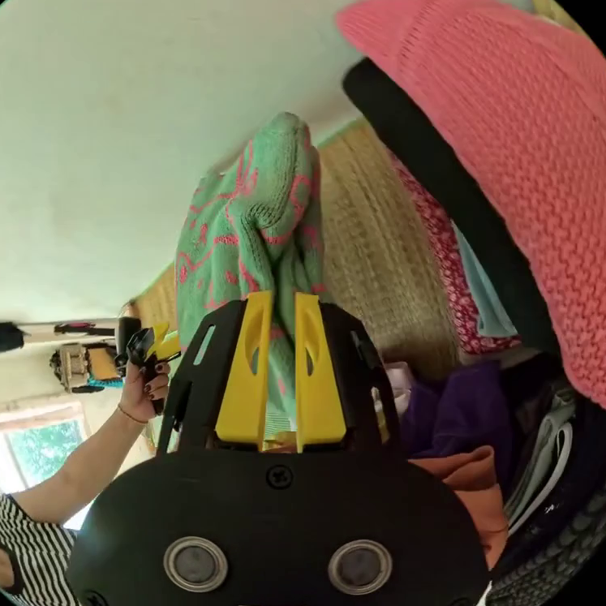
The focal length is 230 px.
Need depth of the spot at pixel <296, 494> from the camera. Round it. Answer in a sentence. The camera's distance to the spot at pixel <296, 494> comes out to 4cm.
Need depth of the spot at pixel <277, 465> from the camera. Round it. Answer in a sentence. The camera's distance to the spot at pixel <277, 465> comes out to 5cm.
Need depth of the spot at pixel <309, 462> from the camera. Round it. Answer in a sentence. The camera's distance to the spot at pixel <309, 462> comes out to 5cm.
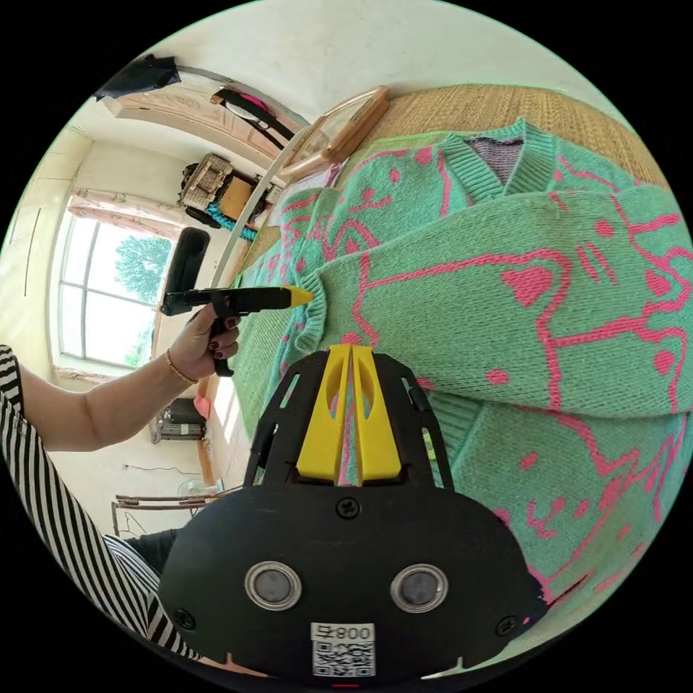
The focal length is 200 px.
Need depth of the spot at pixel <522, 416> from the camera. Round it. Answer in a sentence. The camera's distance to the spot at pixel <522, 416> comes out to 13cm.
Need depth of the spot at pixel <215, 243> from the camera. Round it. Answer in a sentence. The camera's distance to the spot at pixel <215, 243> comes out to 236cm.
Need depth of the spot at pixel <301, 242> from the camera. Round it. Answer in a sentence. The camera's distance to the spot at pixel <301, 242> comes out to 36cm.
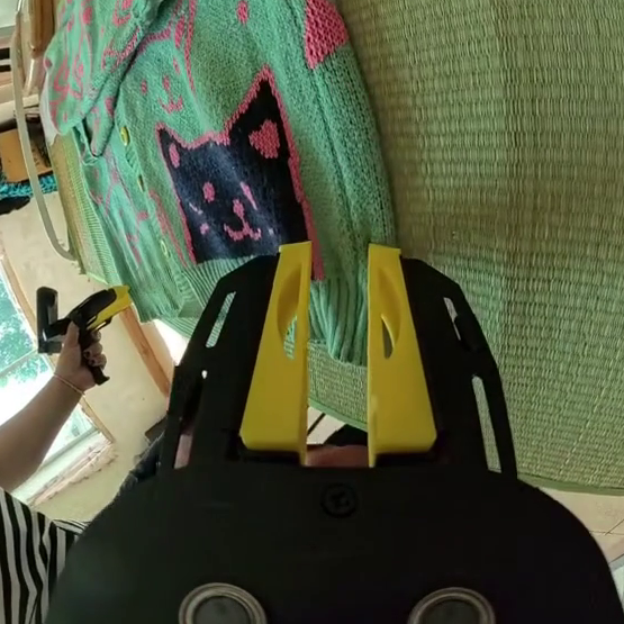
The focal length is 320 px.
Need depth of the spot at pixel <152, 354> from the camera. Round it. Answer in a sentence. The camera's distance to the spot at pixel <152, 354> comes out to 388cm.
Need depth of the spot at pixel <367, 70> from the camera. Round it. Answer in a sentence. The camera's distance to the spot at pixel <367, 70> comes out to 14cm.
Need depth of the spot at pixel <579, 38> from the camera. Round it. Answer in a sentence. The camera's distance to the spot at pixel <579, 38> comes out to 7cm.
